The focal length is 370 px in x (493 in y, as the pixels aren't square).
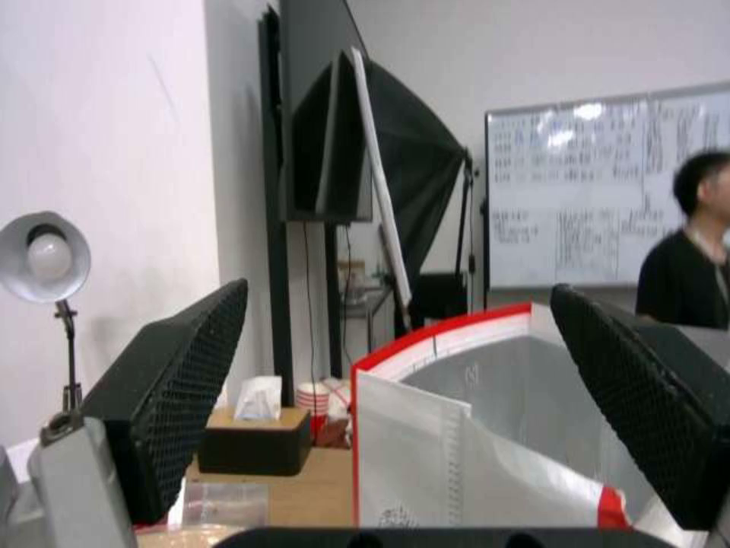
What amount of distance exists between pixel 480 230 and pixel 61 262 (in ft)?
7.458

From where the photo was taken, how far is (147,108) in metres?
0.849

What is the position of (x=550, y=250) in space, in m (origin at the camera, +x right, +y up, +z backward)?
(1.148, 0.117, -2.312)

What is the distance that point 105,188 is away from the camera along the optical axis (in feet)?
2.905

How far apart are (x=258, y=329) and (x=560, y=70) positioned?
2365 mm

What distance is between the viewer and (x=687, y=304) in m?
1.408

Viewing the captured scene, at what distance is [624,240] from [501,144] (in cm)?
86.1

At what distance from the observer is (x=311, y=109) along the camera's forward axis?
96.3cm

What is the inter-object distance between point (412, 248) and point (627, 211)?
65.83 inches

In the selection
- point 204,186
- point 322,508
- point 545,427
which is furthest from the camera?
point 204,186

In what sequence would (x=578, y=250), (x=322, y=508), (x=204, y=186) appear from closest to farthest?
(x=322, y=508), (x=204, y=186), (x=578, y=250)

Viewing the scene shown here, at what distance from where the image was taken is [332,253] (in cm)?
147.5

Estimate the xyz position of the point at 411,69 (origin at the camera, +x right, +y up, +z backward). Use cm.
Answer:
(31.1, 108.3, -259.9)

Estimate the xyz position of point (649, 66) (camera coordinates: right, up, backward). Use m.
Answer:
(1.757, 0.976, -2.292)

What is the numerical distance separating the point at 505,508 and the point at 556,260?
2386 millimetres

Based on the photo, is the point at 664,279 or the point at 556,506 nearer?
the point at 556,506

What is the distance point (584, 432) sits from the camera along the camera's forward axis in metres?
0.432

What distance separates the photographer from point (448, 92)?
2.555 meters

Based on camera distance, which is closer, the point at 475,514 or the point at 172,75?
the point at 475,514

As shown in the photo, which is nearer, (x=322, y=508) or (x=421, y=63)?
(x=322, y=508)

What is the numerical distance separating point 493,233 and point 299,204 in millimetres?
1747

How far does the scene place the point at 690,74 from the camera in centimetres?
224.7

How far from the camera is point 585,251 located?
7.479 ft
